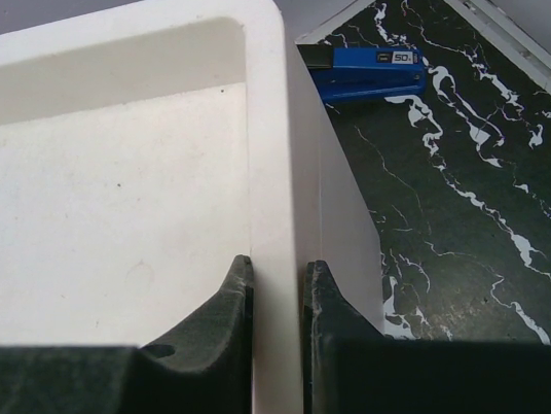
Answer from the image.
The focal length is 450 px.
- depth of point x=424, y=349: 3.3 centimetres.
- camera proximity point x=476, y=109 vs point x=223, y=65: Point x=223, y=65.
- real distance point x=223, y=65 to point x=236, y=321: 12.5 centimetres.
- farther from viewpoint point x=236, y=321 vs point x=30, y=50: Point x=30, y=50.
